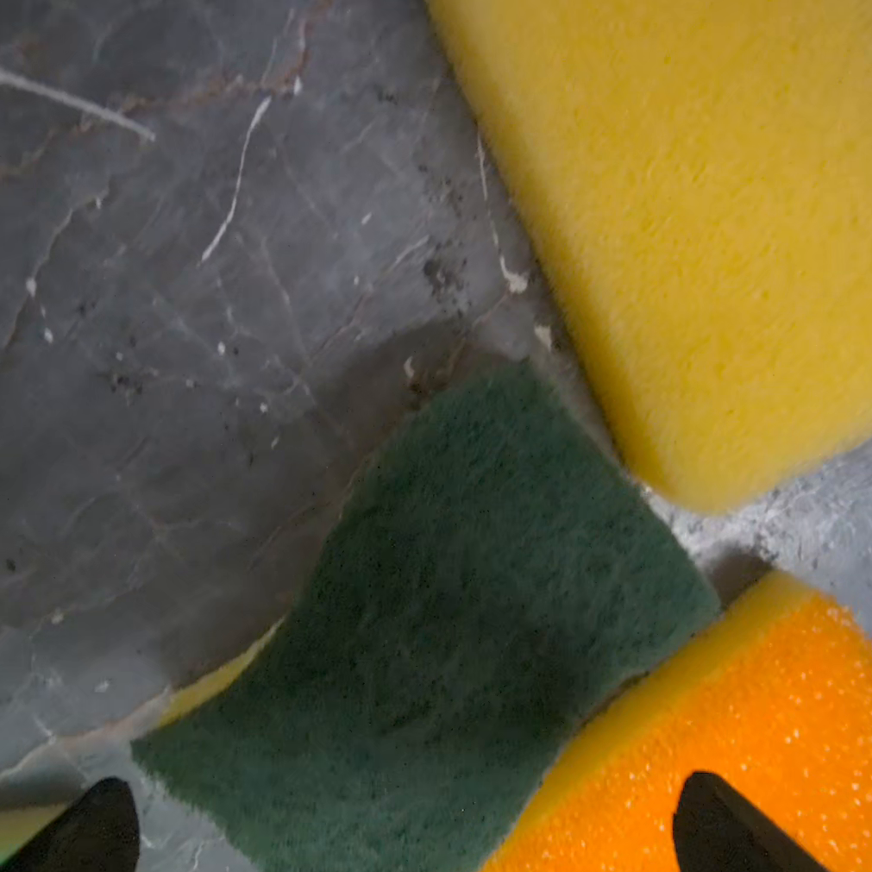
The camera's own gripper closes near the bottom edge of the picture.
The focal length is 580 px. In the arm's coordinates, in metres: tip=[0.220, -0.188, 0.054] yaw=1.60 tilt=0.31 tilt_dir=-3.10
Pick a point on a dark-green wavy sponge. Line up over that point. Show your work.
Dark-green wavy sponge: pixel (441, 639)
Going straight down, the gripper lands at: (403, 732)
Offset right in the image ≈ 0.008 m
Offset up in the image ≈ 0.019 m
Image right, in the arm's axes = (cos(yaw), sin(yaw)) = (cos(1.60), sin(1.60)) = (-0.029, 1.000)
Image up, in the arm's axes = (-sin(yaw), cos(yaw)) = (-1.000, -0.029)
Move = offset right × image right + offset up × image up = 0.008 × (-0.029, 1.000) + 0.019 × (-1.000, -0.029) = (-0.019, 0.007) m
New position = tip + move = (0.220, -0.188) + (-0.019, 0.007) = (0.201, -0.181) m
Distance to move = √((-0.019)² + 0.007²) = 0.02025 m
Lined up before the move (within 0.02 m)? 0.02025 ≥ 0.02, so no
